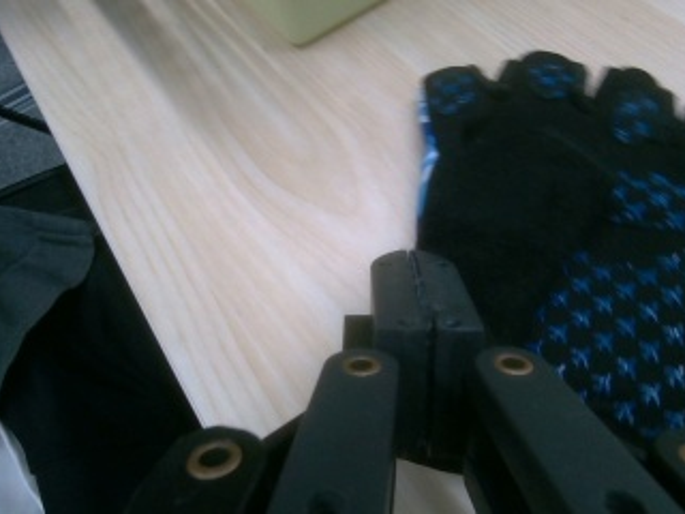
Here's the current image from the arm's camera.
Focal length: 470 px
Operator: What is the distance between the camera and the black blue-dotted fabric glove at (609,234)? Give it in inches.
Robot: Approximately 4.5 in.
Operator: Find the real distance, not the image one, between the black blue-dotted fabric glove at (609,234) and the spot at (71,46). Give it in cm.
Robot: Approximately 19.8 cm.
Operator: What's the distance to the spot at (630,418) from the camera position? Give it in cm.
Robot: Approximately 8.0 cm.
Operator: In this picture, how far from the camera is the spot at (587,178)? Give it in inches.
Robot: Approximately 4.7 in.
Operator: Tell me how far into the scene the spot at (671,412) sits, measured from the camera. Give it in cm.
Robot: Approximately 8.0 cm.
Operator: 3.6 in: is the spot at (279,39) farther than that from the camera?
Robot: Yes.
